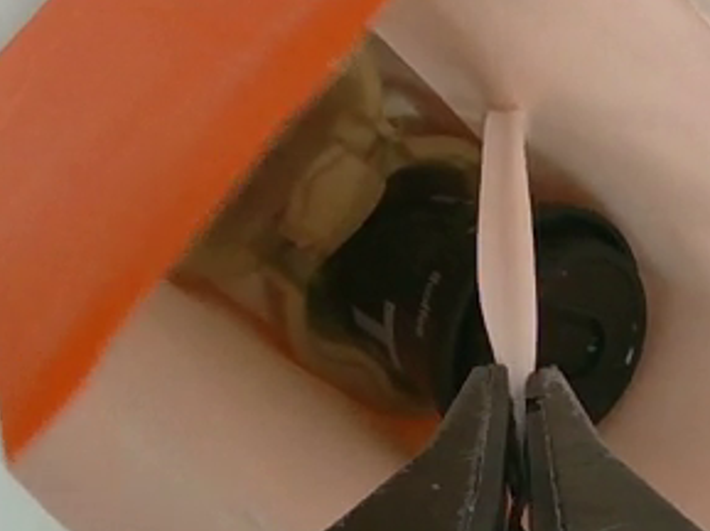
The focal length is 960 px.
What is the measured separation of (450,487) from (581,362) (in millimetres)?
234

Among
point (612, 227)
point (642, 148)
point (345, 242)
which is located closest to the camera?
point (642, 148)

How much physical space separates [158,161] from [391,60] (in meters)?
0.220

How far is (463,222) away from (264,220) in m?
0.071

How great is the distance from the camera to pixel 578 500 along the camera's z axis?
8.8cm

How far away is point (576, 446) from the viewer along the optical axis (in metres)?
0.103

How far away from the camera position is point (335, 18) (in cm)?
12.4

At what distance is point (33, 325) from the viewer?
5.27 inches

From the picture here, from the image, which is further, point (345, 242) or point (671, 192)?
point (345, 242)

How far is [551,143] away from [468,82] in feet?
0.113

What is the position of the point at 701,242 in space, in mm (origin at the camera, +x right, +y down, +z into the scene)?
(109, -7, 291)

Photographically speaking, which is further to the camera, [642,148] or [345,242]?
[345,242]

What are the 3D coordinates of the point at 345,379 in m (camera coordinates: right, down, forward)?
(-0.003, 0.044, 0.376)

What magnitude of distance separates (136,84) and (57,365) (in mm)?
73

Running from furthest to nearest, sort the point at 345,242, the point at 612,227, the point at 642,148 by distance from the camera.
the point at 345,242 → the point at 612,227 → the point at 642,148

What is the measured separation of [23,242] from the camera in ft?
0.538

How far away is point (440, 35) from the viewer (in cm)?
28.5

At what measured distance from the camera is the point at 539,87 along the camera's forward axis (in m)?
0.266

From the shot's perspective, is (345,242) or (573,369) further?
(345,242)

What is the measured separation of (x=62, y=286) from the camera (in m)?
0.136

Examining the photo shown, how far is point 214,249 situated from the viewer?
0.352 metres

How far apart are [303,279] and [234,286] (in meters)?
0.024

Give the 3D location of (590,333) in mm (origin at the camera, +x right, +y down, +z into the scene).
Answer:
(79, 23, 316)
